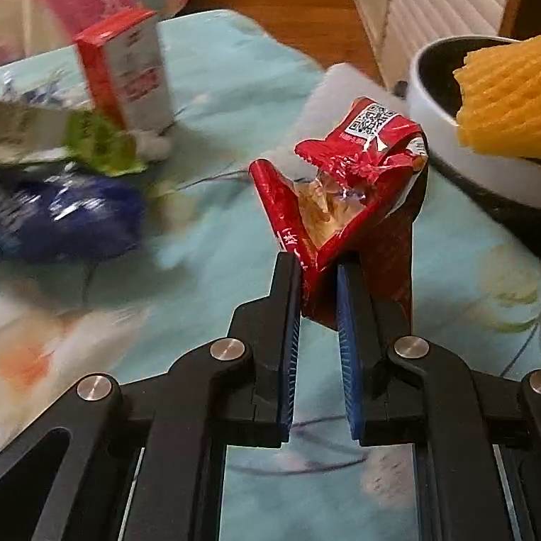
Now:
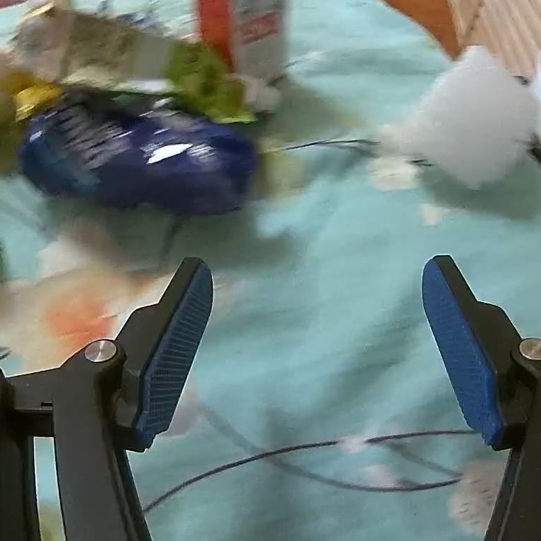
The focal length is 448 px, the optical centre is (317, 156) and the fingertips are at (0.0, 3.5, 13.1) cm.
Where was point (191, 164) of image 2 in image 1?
[88, 215]
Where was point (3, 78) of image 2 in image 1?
out of view
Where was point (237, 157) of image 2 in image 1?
[125, 204]
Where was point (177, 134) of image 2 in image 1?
[75, 192]
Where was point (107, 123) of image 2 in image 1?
[18, 192]
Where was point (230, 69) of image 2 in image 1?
[121, 126]
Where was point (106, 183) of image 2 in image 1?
[26, 243]
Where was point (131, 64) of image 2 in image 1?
[33, 138]
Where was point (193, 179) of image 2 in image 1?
[93, 228]
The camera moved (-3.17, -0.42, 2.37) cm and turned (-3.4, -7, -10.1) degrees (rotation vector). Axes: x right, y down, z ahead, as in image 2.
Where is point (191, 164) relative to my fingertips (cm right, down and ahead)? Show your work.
Same point in image 1: (88, 215)
Lens distortion: too large to triangulate
Estimated depth ~ 17.1 cm
Right of the camera = (x - centre x) * depth / focal length = (191 - 317) * 17.1 / 448 = -4.8 cm
Down from the camera = (y - centre y) * depth / focal length = (164 - 156) * 17.1 / 448 = 0.3 cm
From the fingertips = (right, down, depth) - fingertips = (-4.8, 0.3, 17.1) - (0.0, 3.5, 13.1) = (-4.8, -3.2, 4.0) cm
If I closed now, would that point be between the fingertips? no
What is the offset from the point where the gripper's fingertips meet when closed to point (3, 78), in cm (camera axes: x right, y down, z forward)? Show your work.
Same point in image 1: out of view, so can't triangulate
Estimated depth ~ 21.5 cm
Right of the camera ~ -18.7 cm
Down from the camera ~ -4.6 cm
From the fingertips = (right, down, depth) - fingertips = (-18.7, -4.6, 21.5) - (0.0, 3.5, 13.1) = (-18.7, -8.1, 8.4) cm
If I closed now, would that point be between the fingertips? no
